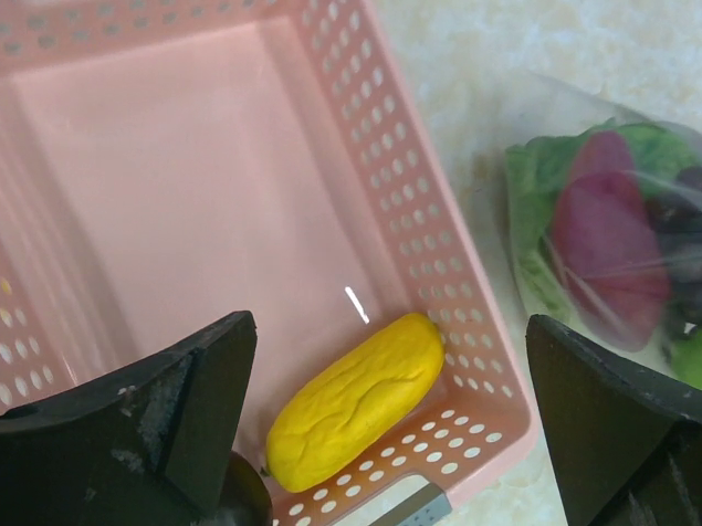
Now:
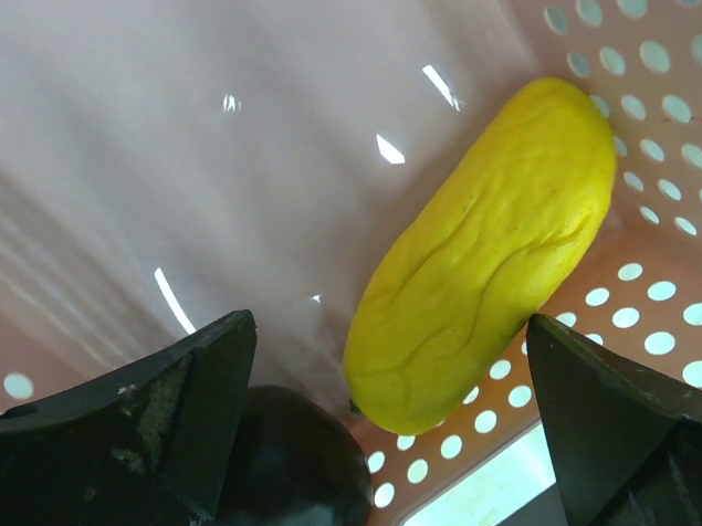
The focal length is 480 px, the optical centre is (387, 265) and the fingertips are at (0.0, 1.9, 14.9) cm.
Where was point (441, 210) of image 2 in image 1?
[350, 358]
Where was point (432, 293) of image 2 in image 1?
[337, 394]
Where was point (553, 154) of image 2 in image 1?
[410, 339]
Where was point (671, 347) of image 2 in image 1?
[460, 443]
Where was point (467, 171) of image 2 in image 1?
[366, 343]
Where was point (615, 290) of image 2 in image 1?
[438, 422]
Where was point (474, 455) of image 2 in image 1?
[343, 508]
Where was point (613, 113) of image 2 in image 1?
[446, 341]
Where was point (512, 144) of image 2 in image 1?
[392, 332]
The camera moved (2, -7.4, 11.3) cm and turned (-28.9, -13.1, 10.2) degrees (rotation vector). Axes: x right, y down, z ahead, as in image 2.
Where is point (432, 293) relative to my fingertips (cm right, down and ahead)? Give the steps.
Match in image 1: (337, 394)
Lens distortion: small
Without the rotation = (337, 394) rotated by (28.9, 13.1, -10.2) degrees = (451, 144)
Shift in y = 144 - 293 = -149 px
Pixels from centre = 144 - 265 = -121 px
Depth = (focal length · move down - pixels from centre · move ahead) / shift = (480 · (-7.4) - (-121) · 11.3) / (-149) = (-3552 - (-1367.3)) / (-149) = -2184.7 / (-149) = 14.7 cm
Right of the camera = (x - centre x) · depth / focal length = (432 - 387) · 14.7 / 480 = 1.4 cm
Down from the camera = (y - centre y) · depth / focal length = (293 - 265) · 14.7 / 480 = 0.9 cm
From the fingertips = (right, down, depth) - fingertips = (1.4, 0.9, 14.7) - (0.0, 1.9, 14.9) = (1.4, -1.0, -0.2) cm
Between the fingers? maybe
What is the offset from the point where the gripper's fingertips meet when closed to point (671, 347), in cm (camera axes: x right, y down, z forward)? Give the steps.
Match in image 1: (460, 443)
Lens distortion: small
Without the rotation = (460, 443) rotated by (28.9, 13.1, -10.2) degrees = (583, 170)
Shift in y = 170 - 347 = -177 px
Pixels from centre = 170 - 265 = -95 px
Depth = (focal length · move down - pixels from centre · move ahead) / shift = (480 · (-7.4) - (-95) · 11.3) / (-177) = (-3552 - (-1073.5)) / (-177) = -2478.5 / (-177) = 14.0 cm
Right of the camera = (x - centre x) · depth / focal length = (671 - 387) · 14.0 / 480 = 8.3 cm
Down from the camera = (y - centre y) · depth / focal length = (347 - 265) · 14.0 / 480 = 2.4 cm
From the fingertips = (right, down, depth) - fingertips = (8.3, 2.4, 14.0) - (0.0, 1.9, 14.9) = (8.3, 0.5, -0.9) cm
Between the fingers? no
